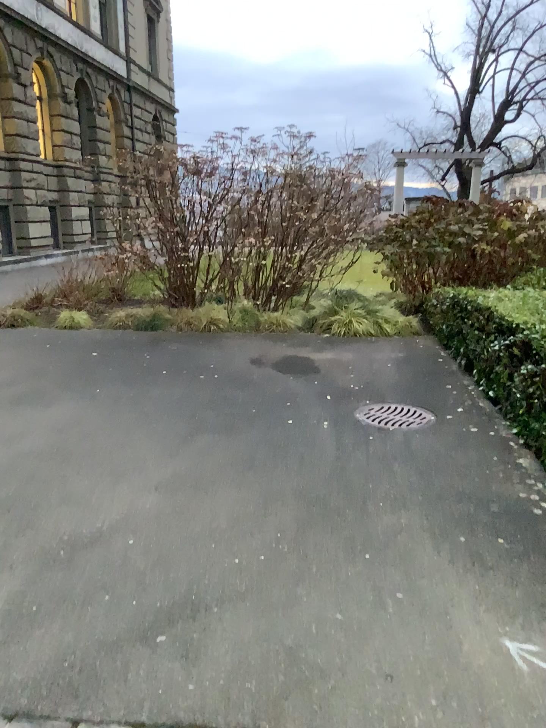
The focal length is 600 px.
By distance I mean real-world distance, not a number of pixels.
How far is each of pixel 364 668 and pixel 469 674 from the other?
0.36m

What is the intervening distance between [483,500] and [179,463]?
6.00 feet

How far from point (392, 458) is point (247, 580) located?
1.66m

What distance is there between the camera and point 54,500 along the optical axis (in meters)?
3.30

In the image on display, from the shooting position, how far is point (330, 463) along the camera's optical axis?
3877 millimetres

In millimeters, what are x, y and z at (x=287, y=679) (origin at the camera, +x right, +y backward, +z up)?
(52, -2047, -1096)

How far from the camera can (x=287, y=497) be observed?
3398mm

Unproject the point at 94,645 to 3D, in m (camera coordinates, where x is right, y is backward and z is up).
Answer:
(-0.65, -2.19, -1.05)

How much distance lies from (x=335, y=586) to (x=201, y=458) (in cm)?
157

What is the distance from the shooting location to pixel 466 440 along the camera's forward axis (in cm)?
425

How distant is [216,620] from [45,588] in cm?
75

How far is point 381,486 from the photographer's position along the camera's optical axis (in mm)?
3545

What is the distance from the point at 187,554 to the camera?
2.81 metres

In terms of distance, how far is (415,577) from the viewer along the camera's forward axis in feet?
8.63

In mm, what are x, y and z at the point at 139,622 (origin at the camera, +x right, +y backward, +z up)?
(-508, -2318, -1023)

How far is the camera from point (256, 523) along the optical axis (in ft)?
10.2

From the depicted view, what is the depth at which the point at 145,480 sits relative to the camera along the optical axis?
11.7ft
